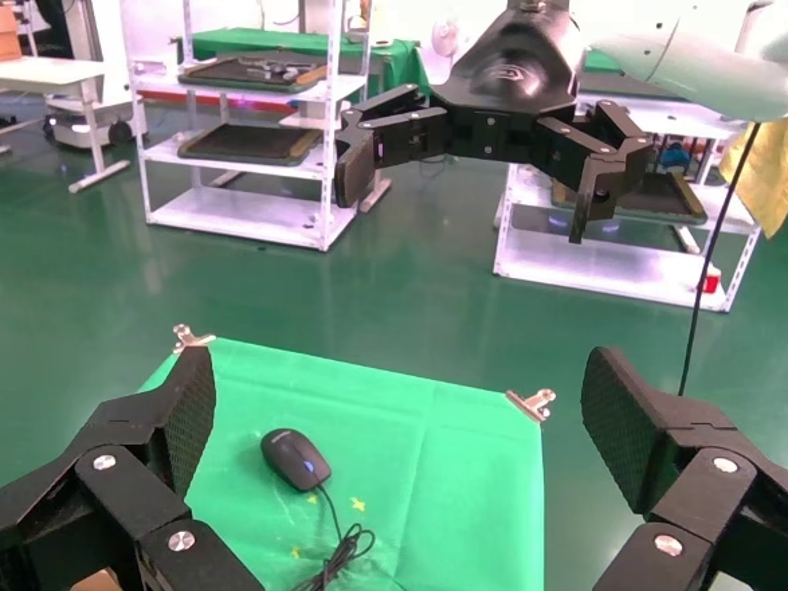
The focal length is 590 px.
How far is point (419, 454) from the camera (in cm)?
76.9
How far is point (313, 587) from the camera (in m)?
0.611
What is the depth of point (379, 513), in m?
0.695
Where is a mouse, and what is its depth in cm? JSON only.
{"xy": [291, 456], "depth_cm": 72.5}
